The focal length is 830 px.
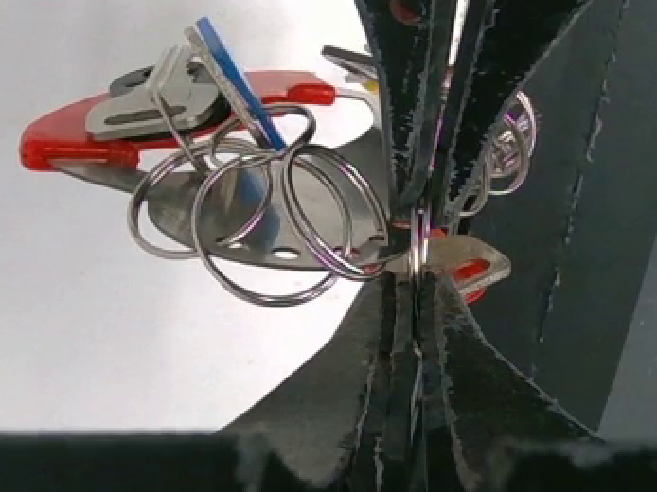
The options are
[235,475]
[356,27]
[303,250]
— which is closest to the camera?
[235,475]

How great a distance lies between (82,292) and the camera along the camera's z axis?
1.242ft

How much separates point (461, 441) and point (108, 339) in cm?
33.6

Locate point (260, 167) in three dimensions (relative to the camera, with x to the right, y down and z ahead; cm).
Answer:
(-1.1, -1.3, 14.1)

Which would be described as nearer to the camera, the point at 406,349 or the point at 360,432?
the point at 360,432

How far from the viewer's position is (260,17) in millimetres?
354

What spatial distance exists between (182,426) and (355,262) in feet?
1.003

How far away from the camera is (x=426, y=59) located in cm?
10.4

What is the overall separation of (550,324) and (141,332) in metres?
0.227

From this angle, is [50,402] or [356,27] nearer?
[356,27]

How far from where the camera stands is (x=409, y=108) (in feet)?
0.369

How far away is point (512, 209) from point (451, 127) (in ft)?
1.081

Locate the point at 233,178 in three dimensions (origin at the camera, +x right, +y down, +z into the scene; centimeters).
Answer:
(-1.6, -1.2, 14.2)

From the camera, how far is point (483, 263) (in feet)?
0.528

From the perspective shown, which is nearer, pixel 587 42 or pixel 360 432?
pixel 360 432

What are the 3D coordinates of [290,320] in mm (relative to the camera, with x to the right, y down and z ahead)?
(-17, 36, 417)

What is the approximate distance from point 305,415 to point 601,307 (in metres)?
0.427

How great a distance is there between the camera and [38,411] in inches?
15.55

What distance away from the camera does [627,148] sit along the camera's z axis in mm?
440

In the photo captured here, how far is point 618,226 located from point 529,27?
1.281 ft

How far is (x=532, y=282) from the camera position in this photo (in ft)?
1.498

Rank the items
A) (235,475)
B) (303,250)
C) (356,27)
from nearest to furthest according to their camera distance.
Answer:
1. (235,475)
2. (303,250)
3. (356,27)

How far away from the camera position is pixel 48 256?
368 millimetres
